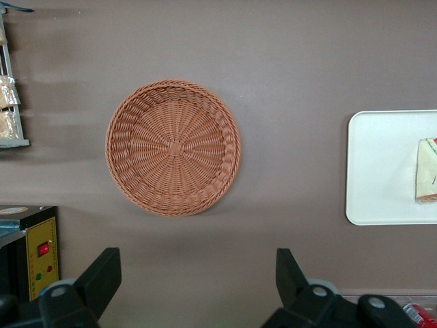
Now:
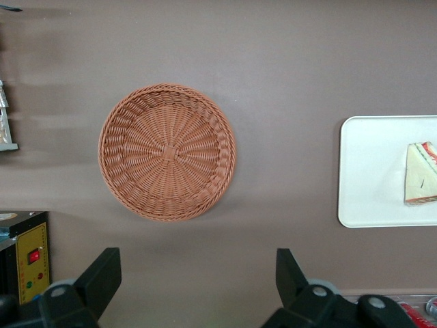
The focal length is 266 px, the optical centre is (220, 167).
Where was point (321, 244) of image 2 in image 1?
[329, 242]
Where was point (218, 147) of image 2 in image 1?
[223, 142]
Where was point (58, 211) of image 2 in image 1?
[67, 206]
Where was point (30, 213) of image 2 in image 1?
[40, 207]
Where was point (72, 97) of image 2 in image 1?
[80, 94]
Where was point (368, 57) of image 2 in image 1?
[376, 51]
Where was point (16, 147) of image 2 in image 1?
[27, 143]
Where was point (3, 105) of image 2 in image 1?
[15, 102]
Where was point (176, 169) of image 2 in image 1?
[182, 165]
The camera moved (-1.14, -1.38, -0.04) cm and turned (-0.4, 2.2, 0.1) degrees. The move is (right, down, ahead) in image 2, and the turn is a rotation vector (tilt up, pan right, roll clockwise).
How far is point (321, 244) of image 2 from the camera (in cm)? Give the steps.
In image 1: (329, 242)
Lens distortion: small
With the camera's turn undone = (329, 242) rotated by (0.4, -2.2, -0.1) degrees = (317, 239)
Parallax in y = 239 - 244 = -5 px, too small to triangulate
Depth ~ 64.5 cm
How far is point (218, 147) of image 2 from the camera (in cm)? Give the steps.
In image 1: (223, 142)
Lens distortion: small
With the camera's turn undone = (223, 142) rotated by (0.4, -2.2, -0.1) degrees = (213, 140)
Parallax in y = 140 - 147 = -7 px, too small to triangulate
Depth ~ 59.6 cm
